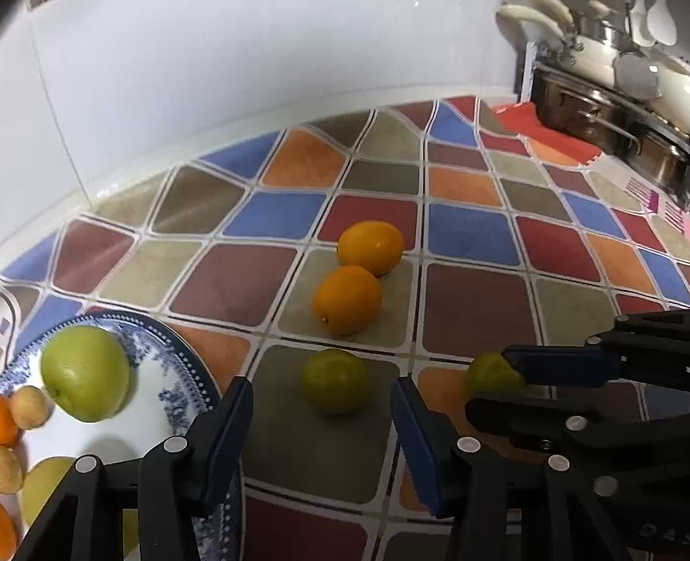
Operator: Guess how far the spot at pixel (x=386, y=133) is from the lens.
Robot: 13.0 inches
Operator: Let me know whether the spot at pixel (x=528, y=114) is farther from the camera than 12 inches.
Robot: Yep
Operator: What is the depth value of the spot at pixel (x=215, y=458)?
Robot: 2.7 inches
